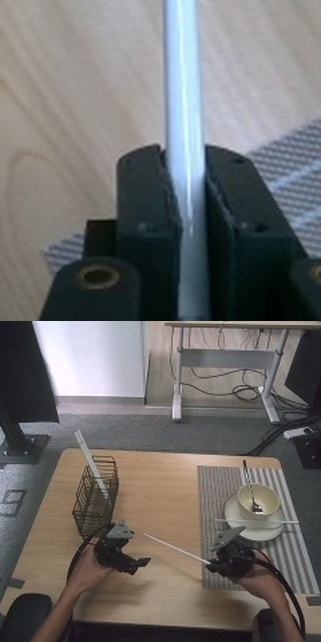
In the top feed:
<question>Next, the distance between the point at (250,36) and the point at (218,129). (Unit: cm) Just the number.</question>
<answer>3.4</answer>
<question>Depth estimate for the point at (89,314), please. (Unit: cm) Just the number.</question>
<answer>6.5</answer>
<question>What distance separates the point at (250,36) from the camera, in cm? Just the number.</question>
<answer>17.7</answer>
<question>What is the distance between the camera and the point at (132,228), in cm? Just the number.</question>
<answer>8.0</answer>
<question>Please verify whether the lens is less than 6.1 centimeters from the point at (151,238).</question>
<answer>No.</answer>
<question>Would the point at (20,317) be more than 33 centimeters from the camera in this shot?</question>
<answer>No.</answer>
